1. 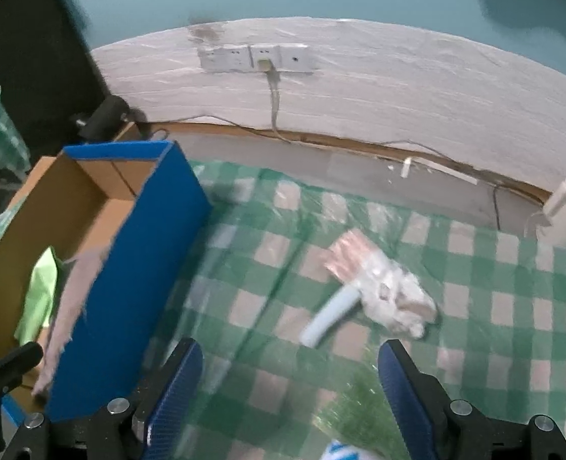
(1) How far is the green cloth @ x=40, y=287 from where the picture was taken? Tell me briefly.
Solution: It's 32.2 cm away.
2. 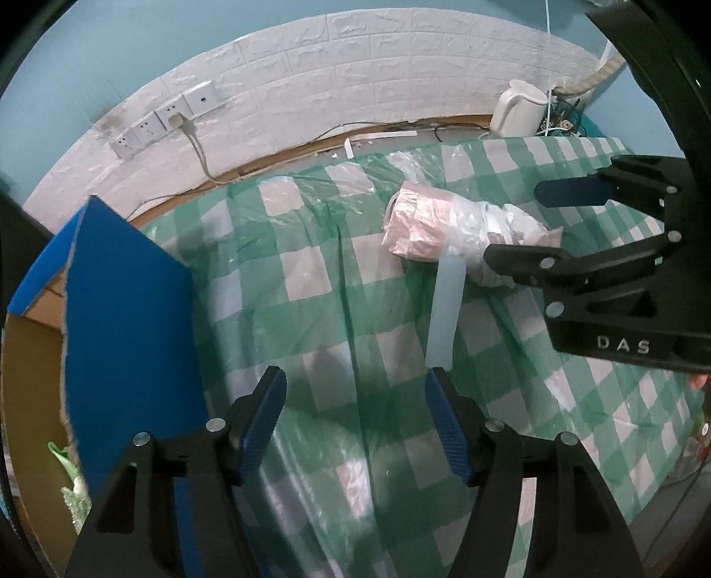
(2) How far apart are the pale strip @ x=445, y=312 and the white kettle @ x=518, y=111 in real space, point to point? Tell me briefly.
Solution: Approximately 69.7 cm.
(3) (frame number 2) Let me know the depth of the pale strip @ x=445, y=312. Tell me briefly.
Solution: Close to 14.0 cm.
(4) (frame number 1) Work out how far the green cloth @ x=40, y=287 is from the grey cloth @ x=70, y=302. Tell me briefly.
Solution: Best guess: 9.8 cm.
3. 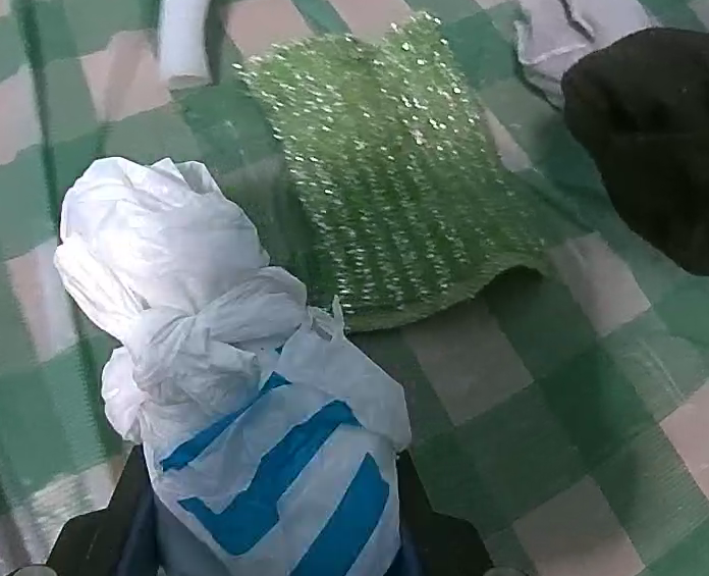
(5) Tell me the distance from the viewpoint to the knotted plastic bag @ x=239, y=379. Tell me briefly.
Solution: The knotted plastic bag @ x=239, y=379 sits about 9.2 cm away.
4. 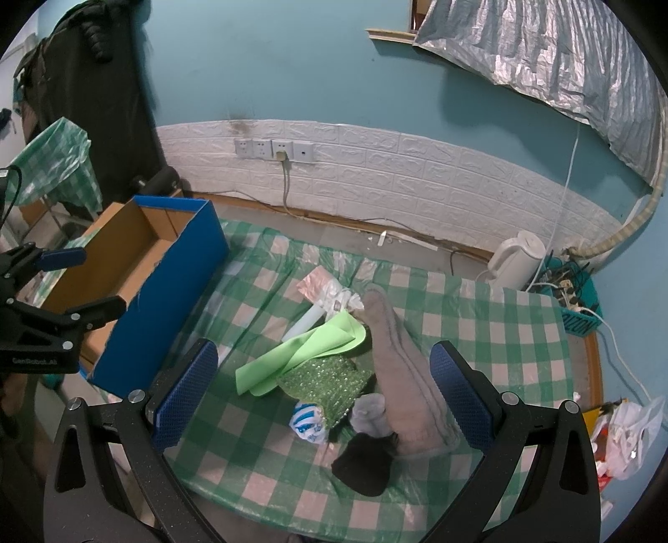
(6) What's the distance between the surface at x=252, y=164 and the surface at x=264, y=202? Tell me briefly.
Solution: approx 19.0 cm
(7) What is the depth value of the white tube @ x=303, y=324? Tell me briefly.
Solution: That's 32.9 cm.
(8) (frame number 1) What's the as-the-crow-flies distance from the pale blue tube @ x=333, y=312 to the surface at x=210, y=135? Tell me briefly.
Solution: 94.6 cm or so.
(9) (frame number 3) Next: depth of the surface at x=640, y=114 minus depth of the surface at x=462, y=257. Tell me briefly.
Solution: Estimated -7.0 cm.
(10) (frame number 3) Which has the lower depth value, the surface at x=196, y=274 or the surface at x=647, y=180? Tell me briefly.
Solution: The surface at x=196, y=274 is the nearer one.
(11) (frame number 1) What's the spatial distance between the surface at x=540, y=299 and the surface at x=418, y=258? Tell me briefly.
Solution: 16.1 cm or so.
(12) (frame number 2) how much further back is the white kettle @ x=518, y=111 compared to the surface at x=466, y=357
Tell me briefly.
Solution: by 31.6 cm
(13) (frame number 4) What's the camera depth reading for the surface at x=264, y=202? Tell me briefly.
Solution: Around 108.4 cm.
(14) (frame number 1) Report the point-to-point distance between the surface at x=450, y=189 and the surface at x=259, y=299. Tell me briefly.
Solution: It's about 73.3 cm.
